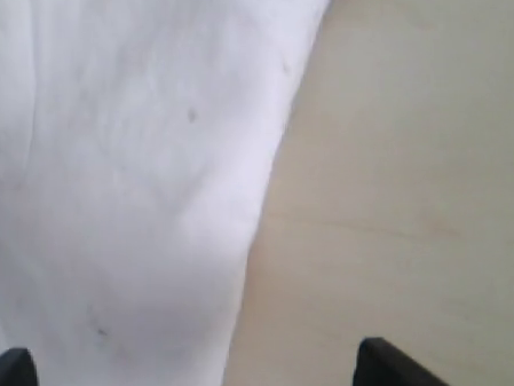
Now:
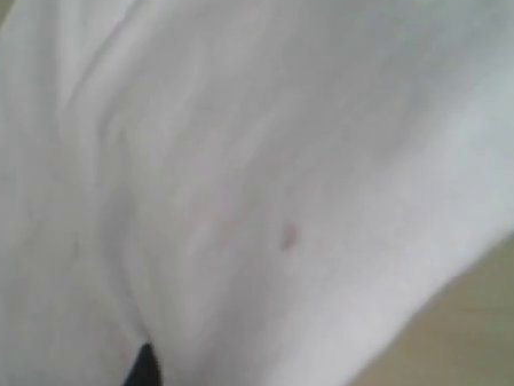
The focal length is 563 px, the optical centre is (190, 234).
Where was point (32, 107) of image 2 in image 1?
out of view
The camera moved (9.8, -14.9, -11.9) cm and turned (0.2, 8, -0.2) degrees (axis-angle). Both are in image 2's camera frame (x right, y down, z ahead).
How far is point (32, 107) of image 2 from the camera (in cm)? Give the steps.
Match in image 1: out of view, so can't triangulate
Depth by eye ≈ 29.6 cm
